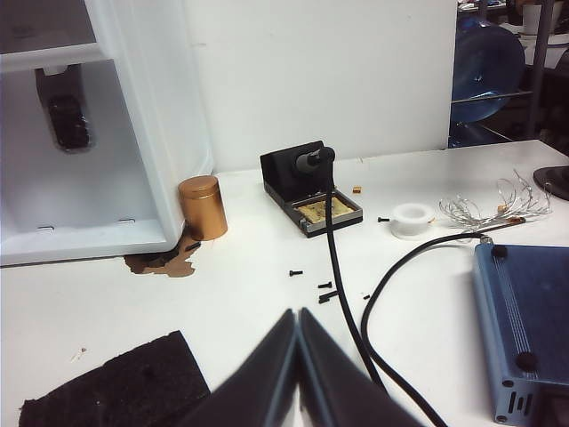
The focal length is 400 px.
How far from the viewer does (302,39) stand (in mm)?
590

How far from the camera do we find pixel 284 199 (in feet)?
1.676

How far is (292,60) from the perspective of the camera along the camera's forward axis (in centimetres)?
60.5

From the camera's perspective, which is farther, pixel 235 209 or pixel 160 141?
pixel 235 209

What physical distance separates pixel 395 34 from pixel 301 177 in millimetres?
265

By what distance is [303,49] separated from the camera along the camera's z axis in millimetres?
597

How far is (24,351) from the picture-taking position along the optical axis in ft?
1.099

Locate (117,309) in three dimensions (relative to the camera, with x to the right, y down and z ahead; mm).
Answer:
(-156, 88, 369)

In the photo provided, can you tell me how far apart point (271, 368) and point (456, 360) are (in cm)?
25.7

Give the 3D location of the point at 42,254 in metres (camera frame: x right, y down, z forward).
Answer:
(-0.269, 0.046, 0.442)

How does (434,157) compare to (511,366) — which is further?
(434,157)

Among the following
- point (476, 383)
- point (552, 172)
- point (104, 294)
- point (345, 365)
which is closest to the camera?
point (345, 365)

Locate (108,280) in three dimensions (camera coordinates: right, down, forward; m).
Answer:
(-0.181, 0.068, 0.405)

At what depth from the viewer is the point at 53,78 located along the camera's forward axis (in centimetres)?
39.2

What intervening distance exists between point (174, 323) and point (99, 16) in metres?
0.265

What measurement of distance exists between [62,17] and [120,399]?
308mm

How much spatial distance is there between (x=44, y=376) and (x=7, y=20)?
0.297m

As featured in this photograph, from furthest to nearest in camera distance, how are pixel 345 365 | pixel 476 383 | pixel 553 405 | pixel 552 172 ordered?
pixel 552 172 → pixel 476 383 → pixel 553 405 → pixel 345 365

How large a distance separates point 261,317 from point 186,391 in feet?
0.324

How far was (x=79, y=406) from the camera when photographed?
0.831ft

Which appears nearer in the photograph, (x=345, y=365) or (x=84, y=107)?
(x=345, y=365)

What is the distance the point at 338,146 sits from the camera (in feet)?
2.197

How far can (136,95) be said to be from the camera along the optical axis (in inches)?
14.86
